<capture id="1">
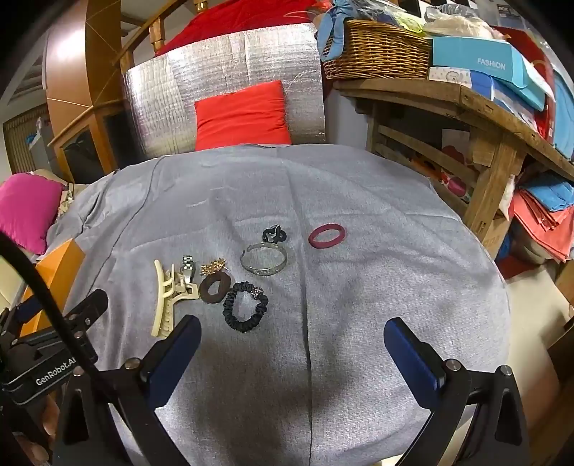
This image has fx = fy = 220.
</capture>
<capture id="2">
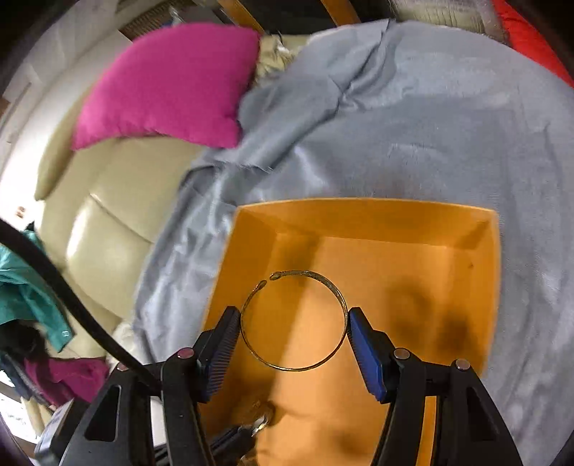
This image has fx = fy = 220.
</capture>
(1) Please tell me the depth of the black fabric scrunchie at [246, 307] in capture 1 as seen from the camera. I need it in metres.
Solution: 0.234 meters.
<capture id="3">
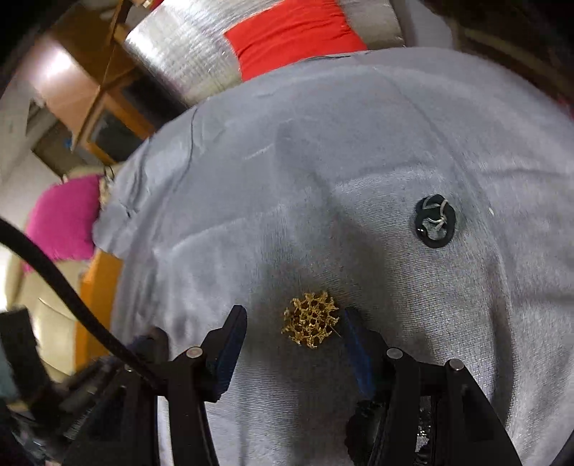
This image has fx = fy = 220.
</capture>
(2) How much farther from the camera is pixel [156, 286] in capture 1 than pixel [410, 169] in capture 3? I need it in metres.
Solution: 0.125 meters.
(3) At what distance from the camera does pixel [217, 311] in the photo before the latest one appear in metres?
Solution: 0.178 meters.
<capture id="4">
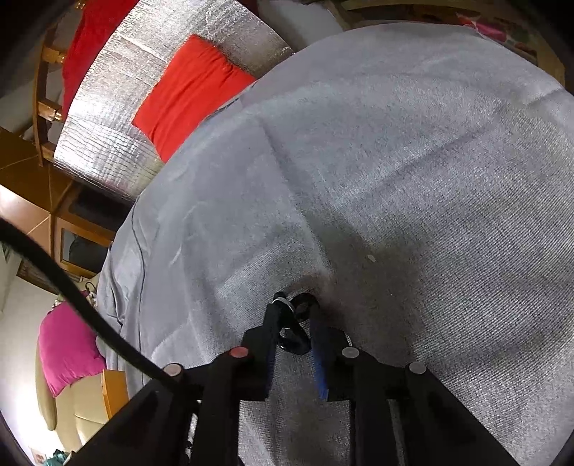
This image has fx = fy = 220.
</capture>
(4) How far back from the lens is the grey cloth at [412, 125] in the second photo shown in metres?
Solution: 0.212 meters.
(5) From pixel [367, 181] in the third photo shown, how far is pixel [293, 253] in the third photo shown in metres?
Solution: 0.083 meters.
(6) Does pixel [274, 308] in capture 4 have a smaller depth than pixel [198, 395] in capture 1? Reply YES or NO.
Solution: YES.
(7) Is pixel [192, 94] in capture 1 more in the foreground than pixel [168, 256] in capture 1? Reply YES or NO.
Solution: NO.
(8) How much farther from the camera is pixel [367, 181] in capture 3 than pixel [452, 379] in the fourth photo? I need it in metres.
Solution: 0.100 meters.
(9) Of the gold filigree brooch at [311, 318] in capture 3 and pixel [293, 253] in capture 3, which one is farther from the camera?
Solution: Pixel [293, 253] in capture 3.
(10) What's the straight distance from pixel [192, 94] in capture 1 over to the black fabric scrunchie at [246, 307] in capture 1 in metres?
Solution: 1.054 meters.
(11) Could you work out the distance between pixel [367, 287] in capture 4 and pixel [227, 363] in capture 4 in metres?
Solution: 0.078 meters.
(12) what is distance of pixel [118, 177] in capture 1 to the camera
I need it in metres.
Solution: 0.595 meters.
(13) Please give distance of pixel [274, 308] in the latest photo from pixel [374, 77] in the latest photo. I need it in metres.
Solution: 0.222 meters.
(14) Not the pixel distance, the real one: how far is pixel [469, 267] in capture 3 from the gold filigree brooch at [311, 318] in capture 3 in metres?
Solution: 0.106 meters.
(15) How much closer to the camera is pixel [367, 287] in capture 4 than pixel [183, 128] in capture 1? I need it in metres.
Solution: 0.772 meters.
